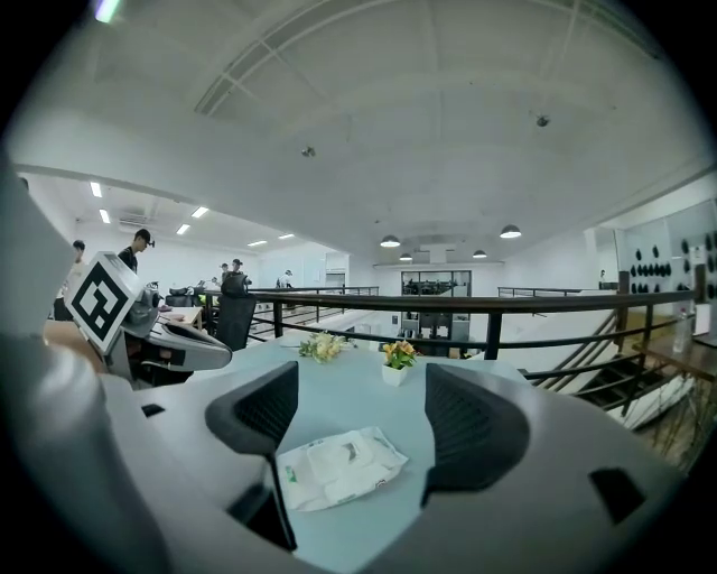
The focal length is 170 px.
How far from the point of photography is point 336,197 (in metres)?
3.81

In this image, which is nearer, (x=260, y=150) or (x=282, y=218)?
(x=260, y=150)

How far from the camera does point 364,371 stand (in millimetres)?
583

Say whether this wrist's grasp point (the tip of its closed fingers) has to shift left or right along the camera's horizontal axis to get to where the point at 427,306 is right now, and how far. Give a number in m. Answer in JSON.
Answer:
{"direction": "right", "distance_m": 0.333}

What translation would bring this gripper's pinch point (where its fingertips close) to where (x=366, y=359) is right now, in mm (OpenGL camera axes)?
(39, -269, -584)

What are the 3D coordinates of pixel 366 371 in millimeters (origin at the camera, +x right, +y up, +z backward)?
(27, -322, -583)

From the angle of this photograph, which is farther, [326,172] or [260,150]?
[326,172]

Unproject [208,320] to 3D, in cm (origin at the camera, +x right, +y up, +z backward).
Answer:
(-198.8, -47.2, -177.7)

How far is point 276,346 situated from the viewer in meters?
0.79

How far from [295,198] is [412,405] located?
362.6cm

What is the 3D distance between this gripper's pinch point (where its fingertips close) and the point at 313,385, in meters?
0.48

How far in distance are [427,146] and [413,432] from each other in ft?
11.69

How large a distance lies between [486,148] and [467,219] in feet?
8.29

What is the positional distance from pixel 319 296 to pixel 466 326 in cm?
695.5

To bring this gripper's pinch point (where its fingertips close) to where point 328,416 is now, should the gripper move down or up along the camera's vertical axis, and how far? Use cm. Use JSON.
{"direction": "down", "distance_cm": 26.6}

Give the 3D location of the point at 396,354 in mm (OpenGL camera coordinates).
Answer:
(112, -216, -490)

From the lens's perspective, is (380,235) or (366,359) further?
(380,235)

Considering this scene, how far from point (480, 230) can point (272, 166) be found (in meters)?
5.93

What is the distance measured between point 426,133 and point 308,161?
2.14m

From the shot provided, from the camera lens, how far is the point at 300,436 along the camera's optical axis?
0.892ft

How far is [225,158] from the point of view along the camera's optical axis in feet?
5.58

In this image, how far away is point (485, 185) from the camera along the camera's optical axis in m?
2.92

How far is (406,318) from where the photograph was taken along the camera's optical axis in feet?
24.27

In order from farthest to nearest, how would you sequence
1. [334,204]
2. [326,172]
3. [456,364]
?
[334,204] → [326,172] → [456,364]

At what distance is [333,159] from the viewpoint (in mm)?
2721

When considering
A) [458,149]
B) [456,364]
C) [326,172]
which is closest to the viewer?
[456,364]

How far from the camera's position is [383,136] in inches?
88.04
